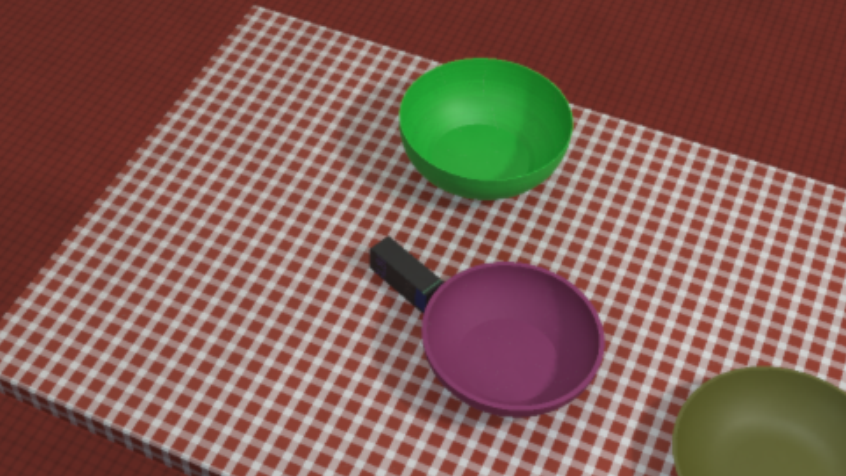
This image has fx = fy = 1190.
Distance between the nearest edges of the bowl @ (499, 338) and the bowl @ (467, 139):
7.7 centimetres
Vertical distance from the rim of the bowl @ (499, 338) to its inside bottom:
3.8 centimetres
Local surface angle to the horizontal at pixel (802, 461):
0°
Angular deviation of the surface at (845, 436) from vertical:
51°
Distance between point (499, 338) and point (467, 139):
23.4 centimetres
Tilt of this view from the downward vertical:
40°
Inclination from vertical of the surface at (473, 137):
90°
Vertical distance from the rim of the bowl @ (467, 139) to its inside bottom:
5.6 centimetres
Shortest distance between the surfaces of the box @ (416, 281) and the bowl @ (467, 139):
6.8 centimetres
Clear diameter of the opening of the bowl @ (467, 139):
15.7 centimetres
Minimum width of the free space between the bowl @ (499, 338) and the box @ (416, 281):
1.1 centimetres
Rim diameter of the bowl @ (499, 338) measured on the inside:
14.0 centimetres
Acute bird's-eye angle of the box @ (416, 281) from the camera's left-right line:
46°
